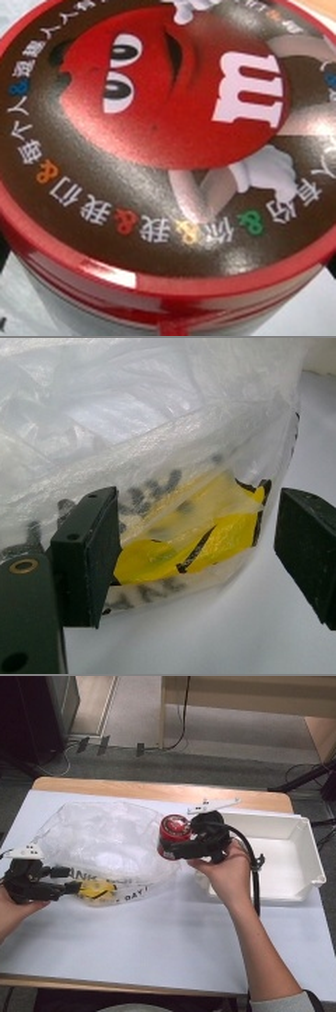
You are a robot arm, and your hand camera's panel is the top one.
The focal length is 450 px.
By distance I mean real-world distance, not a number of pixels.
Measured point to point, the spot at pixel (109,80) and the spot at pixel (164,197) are 2 cm apart.
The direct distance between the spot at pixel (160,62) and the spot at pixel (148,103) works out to 1 cm.
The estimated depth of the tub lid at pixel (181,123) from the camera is 7 cm.
